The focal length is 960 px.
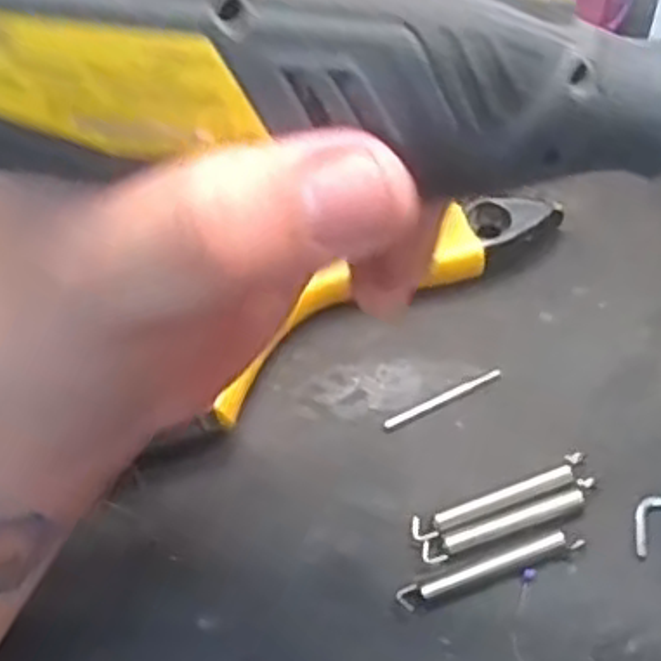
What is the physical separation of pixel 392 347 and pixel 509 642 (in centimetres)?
11.3

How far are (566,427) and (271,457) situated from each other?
0.103m

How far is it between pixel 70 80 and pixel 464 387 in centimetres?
20.9

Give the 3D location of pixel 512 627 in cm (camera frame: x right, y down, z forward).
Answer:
(5.9, 9.6, 29.9)

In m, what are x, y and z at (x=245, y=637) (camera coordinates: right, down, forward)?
(-0.027, 0.099, 0.308)

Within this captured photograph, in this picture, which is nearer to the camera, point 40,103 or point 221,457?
point 40,103

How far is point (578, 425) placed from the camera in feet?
1.079

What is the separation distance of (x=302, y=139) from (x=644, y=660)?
21.5cm

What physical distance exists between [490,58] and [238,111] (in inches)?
1.67

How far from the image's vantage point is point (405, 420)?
1.101 feet

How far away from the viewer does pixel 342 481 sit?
0.330m

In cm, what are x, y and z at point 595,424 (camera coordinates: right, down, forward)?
(9.3, 3.3, 32.8)

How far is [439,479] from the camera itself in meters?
0.322

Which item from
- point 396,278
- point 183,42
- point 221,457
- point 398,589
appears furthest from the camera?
point 221,457

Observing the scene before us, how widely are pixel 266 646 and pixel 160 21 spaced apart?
0.210m

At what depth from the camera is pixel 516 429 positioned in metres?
0.331

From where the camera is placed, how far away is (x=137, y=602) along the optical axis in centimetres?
31.4

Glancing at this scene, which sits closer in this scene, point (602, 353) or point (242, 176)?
point (242, 176)

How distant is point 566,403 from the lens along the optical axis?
33.4 centimetres

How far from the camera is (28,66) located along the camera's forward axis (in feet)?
0.513

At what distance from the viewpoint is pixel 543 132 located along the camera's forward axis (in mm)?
174

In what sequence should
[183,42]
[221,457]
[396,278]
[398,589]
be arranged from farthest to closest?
[221,457], [398,589], [396,278], [183,42]

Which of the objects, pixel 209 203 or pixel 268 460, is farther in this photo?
pixel 268 460
